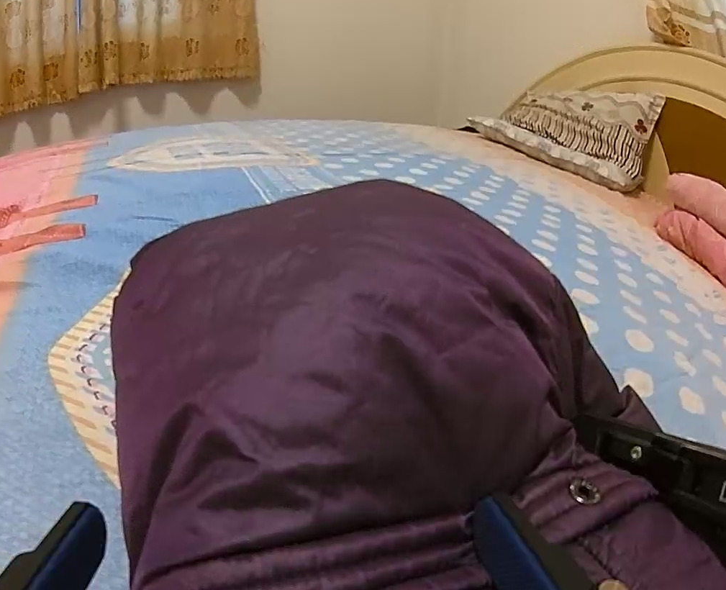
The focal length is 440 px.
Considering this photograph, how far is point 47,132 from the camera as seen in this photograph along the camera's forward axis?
1273mm

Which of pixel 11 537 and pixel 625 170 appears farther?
pixel 625 170

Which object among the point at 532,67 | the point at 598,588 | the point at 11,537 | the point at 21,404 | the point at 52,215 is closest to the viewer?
the point at 598,588

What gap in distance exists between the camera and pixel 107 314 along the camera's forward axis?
25.2cm

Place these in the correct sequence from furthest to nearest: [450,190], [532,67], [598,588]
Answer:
[532,67], [450,190], [598,588]

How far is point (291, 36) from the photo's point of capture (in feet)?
5.227

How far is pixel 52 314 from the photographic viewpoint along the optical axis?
24.5 cm

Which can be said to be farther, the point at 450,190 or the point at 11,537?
the point at 450,190

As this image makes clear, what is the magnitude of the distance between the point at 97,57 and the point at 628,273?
5.468ft

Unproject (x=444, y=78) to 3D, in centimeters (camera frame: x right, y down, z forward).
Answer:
(43.9, -108.7, 200.4)

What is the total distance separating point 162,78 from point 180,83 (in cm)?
9.0

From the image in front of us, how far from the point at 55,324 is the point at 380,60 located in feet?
6.394

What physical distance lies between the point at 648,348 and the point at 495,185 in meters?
0.416

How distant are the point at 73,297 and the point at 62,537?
247mm

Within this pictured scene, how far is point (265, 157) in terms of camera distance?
0.647 m

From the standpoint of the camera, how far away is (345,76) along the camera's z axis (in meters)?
1.790

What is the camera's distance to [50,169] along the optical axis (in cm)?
58.7

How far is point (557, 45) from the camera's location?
1.394 meters

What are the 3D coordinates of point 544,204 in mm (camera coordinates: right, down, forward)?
(280, -146, 631)

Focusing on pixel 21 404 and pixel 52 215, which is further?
pixel 52 215

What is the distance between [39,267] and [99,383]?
0.177 m

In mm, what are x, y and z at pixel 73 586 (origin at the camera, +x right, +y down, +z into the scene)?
(-61, 61, 64)

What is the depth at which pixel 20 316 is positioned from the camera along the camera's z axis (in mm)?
238
